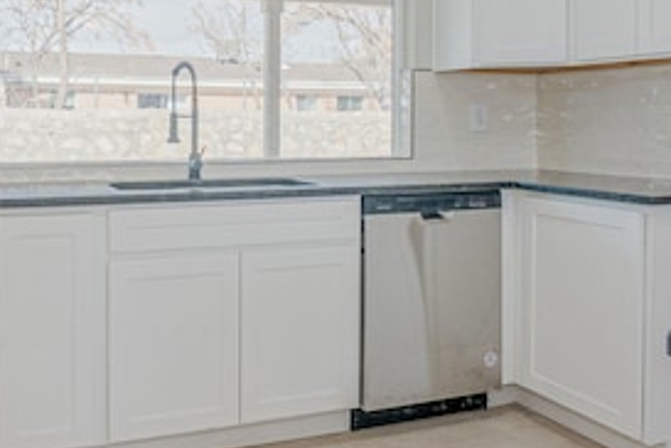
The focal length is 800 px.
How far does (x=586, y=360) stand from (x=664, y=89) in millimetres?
1191

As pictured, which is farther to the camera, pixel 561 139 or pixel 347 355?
pixel 561 139

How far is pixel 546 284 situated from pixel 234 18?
5.62ft

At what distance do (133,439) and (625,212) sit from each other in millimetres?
1829

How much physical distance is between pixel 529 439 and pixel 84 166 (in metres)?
2.00

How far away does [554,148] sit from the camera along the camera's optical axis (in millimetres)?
3962

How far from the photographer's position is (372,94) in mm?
3738

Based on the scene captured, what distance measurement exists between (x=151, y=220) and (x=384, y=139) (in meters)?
1.43

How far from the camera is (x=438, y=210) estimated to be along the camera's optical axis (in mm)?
3153

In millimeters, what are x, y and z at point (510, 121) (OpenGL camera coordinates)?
(856, 512, -3958)

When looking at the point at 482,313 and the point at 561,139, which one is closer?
the point at 482,313

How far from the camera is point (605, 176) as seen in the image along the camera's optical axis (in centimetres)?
359

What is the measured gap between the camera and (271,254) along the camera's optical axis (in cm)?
290

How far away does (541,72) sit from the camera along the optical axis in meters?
3.92

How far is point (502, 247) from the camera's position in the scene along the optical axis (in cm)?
331

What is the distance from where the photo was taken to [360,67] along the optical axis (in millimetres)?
3704

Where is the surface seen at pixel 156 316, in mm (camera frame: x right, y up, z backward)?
(-609, -302, -2746)

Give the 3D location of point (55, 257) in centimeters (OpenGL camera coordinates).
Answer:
(-90, -10, -258)

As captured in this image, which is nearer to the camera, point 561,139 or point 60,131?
point 60,131

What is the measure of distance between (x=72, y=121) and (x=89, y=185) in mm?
383

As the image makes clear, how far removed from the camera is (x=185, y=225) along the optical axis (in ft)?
9.02
